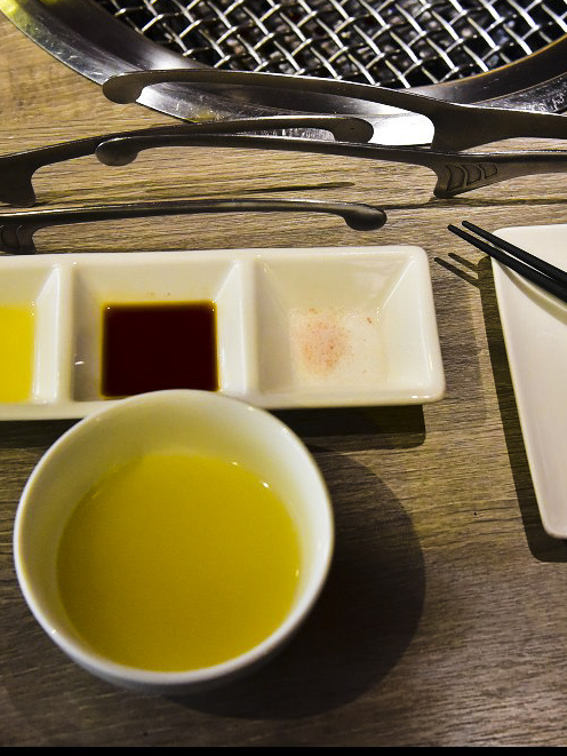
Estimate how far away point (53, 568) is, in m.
0.338
